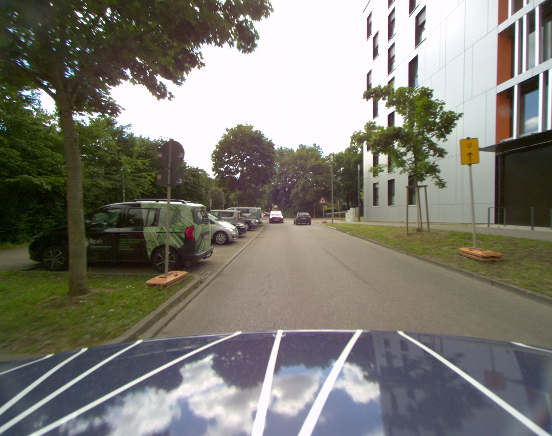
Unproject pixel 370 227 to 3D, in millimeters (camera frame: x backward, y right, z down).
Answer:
(-14019, 5730, 584)

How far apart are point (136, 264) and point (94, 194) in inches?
408

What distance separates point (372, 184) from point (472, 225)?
12258 mm

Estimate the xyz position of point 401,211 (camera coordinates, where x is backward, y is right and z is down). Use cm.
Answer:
(-1826, 992, -52)

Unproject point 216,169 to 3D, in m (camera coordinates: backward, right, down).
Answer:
(-27.58, -6.98, -5.67)

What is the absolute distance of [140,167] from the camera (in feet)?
53.8

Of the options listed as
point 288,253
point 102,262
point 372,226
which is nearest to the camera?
point 102,262

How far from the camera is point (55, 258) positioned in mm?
5785

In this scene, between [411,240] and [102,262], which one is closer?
[102,262]

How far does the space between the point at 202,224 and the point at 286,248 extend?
417 centimetres

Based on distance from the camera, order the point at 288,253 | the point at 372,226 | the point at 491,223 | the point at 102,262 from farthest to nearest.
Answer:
1. the point at 372,226
2. the point at 491,223
3. the point at 288,253
4. the point at 102,262

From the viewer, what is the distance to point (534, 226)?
8.43 metres

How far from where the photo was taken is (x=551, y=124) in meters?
8.88

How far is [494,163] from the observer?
436 inches

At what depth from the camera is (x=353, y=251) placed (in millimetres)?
8541

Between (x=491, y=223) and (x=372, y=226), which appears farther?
(x=372, y=226)

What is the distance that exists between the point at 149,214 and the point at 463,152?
7.56 m

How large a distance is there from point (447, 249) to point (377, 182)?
16448mm

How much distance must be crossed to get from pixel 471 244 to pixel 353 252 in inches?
135

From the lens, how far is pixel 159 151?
4824 millimetres

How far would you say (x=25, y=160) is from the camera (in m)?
10.4

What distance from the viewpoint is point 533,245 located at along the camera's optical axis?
5978mm

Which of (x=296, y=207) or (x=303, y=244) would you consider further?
(x=296, y=207)
